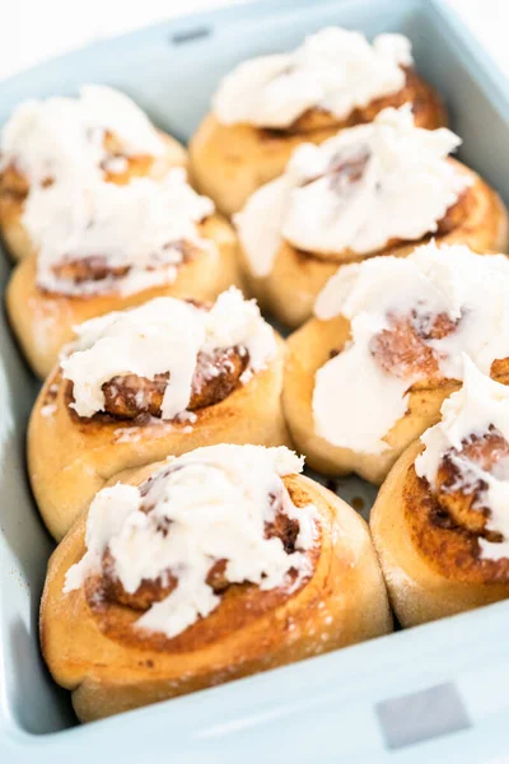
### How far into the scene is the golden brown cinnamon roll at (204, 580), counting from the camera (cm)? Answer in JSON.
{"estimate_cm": 36.9}

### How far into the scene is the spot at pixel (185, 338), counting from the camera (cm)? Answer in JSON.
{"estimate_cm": 43.5}

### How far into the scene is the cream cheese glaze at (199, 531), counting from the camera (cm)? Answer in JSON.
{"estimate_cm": 37.2}

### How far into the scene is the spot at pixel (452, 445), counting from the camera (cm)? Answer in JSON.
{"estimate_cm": 38.5}

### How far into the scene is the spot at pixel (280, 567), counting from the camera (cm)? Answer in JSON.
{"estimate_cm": 37.1}

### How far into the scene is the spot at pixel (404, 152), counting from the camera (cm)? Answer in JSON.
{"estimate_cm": 48.7}

